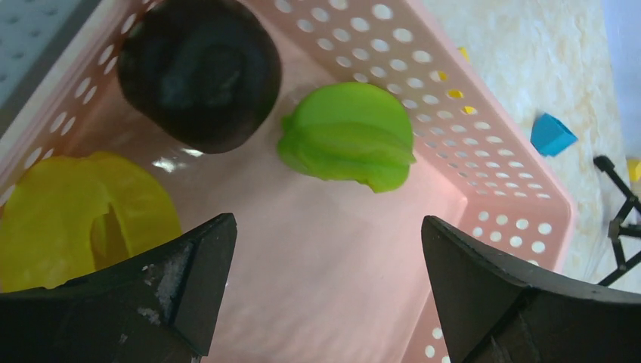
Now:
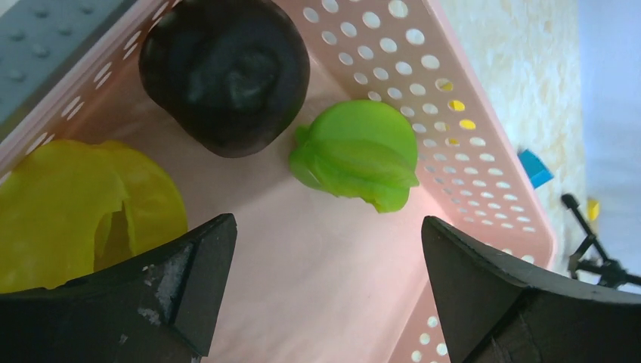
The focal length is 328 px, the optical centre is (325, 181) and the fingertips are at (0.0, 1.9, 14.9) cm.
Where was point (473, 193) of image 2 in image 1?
[478, 164]
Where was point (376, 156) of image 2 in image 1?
[361, 137]
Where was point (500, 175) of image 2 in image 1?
[501, 142]
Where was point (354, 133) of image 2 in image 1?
[338, 116]
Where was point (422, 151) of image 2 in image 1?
[418, 127]
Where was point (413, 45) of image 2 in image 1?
[384, 20]
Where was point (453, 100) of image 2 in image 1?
[435, 72]
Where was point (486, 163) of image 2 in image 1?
[483, 132]
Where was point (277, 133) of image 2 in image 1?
[256, 125]
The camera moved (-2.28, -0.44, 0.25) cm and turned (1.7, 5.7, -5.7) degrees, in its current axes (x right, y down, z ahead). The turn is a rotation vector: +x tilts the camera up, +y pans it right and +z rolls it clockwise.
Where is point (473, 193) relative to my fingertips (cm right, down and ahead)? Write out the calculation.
In image 1: (478, 164)
Lens distortion: small
Corrected for the turn = (478, 164) rotated by (-1.7, -5.7, 5.7) degrees = (440, 187)
Parallax in x = 440 - 473 = -33 px
Pixels from centre = 440 - 325 = 115 px
Depth = (focal length * move right - pixels from centre * move ahead) / parallax = (328 * (-2.28) - 115 * 0.25) / (-33) = (-747.84 - 28.75) / (-33) = -776.59 / (-33) = 23.5 cm
Right of the camera = (x - centre x) * depth / focal length = (473 - 325) * 23.5 / 328 = 10.6 cm
Down from the camera = (y - centre y) * depth / focal length = (193 - 181) * 23.5 / 328 = 0.9 cm
From the fingertips = (right, down, depth) - fingertips = (10.6, 0.9, 23.5) - (0.0, 1.9, 14.9) = (10.6, -1.0, 8.6) cm
Between the fingers? no
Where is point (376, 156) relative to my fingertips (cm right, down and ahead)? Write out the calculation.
In image 1: (361, 137)
Lens distortion: small
Corrected for the turn = (361, 137) rotated by (-1.7, -5.7, 5.7) degrees = (332, 149)
Parallax in x = 332 - 376 = -44 px
Pixels from centre = 332 - 325 = 7 px
Depth = (focal length * move right - pixels from centre * move ahead) / parallax = (328 * (-2.28) - 7 * 0.25) / (-44) = (-747.84 - 1.75) / (-44) = -749.59 / (-44) = 17.0 cm
Right of the camera = (x - centre x) * depth / focal length = (376 - 325) * 17.0 / 328 = 2.6 cm
Down from the camera = (y - centre y) * depth / focal length = (156 - 181) * 17.0 / 328 = -1.3 cm
From the fingertips = (right, down, depth) - fingertips = (2.6, -1.3, 17.0) - (0.0, 1.9, 14.9) = (2.6, -3.2, 2.1) cm
Between the fingers? no
